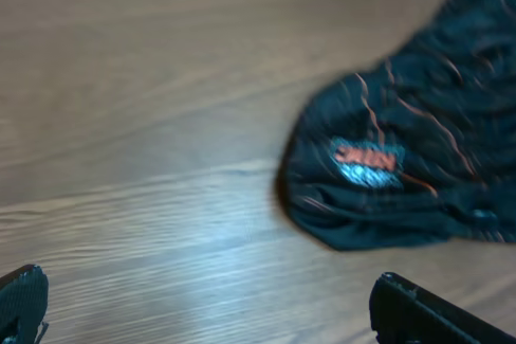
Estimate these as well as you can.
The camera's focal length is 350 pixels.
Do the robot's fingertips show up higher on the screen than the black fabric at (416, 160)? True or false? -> False.
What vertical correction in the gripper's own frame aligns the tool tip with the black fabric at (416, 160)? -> 7.7 cm down.
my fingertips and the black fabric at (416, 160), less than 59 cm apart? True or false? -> True.
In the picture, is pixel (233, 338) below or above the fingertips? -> Below.
